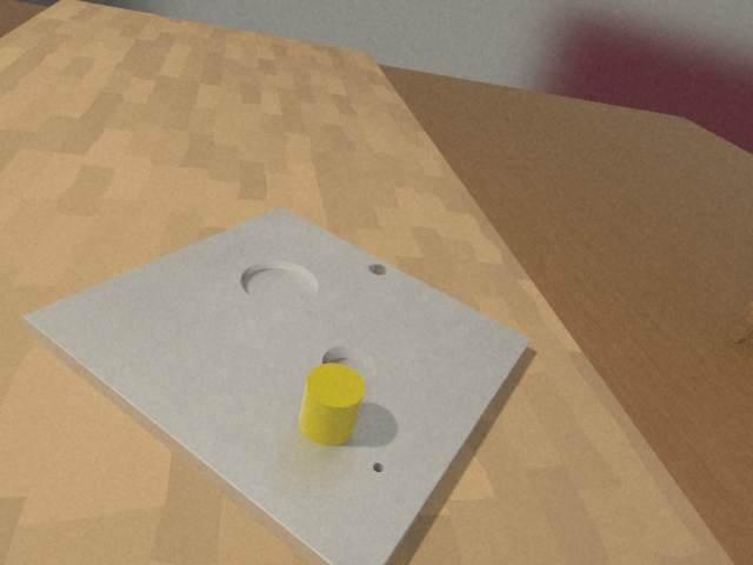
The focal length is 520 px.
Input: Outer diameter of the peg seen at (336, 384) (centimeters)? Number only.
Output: 2.7
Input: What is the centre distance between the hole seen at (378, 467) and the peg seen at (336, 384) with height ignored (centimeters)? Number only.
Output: 3.3
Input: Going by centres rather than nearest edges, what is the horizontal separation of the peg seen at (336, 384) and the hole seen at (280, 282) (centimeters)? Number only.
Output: 11.4
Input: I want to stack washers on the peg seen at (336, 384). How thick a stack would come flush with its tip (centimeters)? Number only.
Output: 2.7
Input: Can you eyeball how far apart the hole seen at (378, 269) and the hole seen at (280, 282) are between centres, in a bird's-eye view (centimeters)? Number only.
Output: 7.3
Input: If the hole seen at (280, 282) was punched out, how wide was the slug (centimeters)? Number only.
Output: 4.9
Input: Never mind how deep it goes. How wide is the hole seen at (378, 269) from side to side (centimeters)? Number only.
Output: 1.4
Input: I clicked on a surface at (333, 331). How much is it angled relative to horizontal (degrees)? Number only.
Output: 0
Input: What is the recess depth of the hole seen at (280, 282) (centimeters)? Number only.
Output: 0.6
